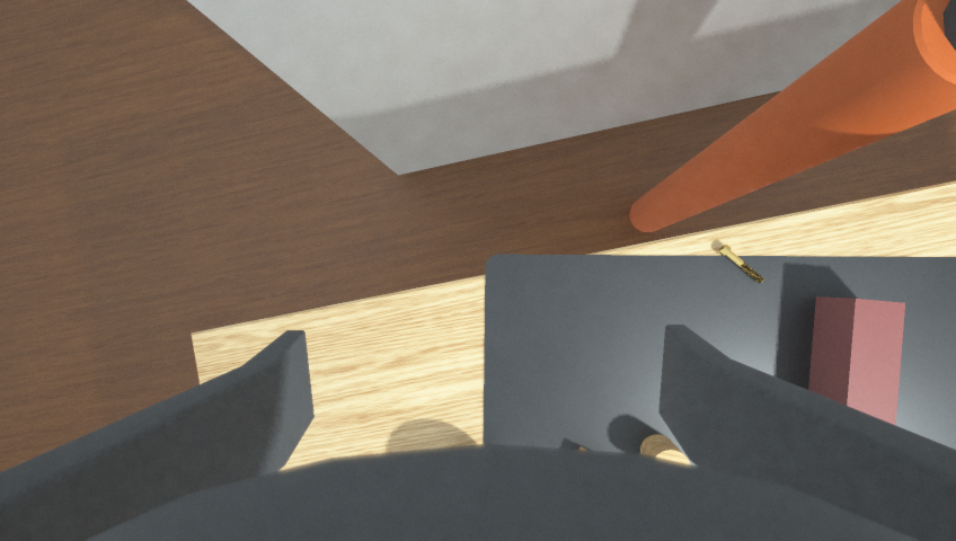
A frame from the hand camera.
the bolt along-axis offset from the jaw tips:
24.2 cm
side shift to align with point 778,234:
right by 20.9 cm
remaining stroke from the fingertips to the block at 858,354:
18.6 cm
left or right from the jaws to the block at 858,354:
right
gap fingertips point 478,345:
26.7 cm
